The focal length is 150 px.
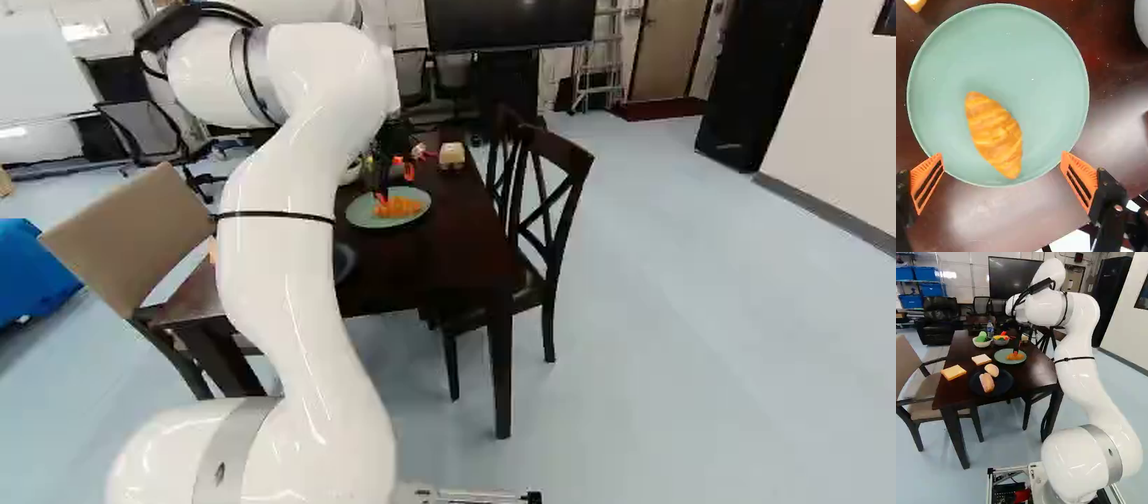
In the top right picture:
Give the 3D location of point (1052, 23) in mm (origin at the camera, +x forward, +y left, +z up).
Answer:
(196, -39, 131)

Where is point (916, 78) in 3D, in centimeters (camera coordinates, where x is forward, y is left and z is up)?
(17.2, 13.3, 6.1)

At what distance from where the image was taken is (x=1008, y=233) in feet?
0.974

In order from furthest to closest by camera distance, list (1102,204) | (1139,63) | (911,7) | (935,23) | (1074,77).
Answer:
(1139,63) → (1074,77) → (935,23) → (911,7) → (1102,204)

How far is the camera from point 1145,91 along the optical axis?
0.930 ft

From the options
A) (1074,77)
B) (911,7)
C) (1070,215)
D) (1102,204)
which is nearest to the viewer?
(1102,204)

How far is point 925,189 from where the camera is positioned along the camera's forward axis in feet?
0.412

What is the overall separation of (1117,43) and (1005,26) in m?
0.177

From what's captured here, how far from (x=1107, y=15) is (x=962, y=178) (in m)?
0.326

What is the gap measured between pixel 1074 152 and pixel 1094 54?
162 millimetres

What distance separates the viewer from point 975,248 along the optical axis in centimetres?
28.6

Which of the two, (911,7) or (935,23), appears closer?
(911,7)

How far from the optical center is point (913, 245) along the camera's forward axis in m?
0.251

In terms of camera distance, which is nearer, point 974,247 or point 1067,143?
point 1067,143

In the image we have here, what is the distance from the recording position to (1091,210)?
5.00 inches

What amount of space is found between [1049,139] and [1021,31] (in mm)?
160

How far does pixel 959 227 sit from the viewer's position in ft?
0.871

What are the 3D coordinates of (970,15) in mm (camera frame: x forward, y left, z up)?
(170, 62, 133)

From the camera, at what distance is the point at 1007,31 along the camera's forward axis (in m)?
0.190

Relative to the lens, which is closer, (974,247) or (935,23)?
(935,23)

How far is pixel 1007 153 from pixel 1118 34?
9.66 inches

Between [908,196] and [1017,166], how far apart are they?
0.146 metres

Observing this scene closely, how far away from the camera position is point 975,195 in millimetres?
256
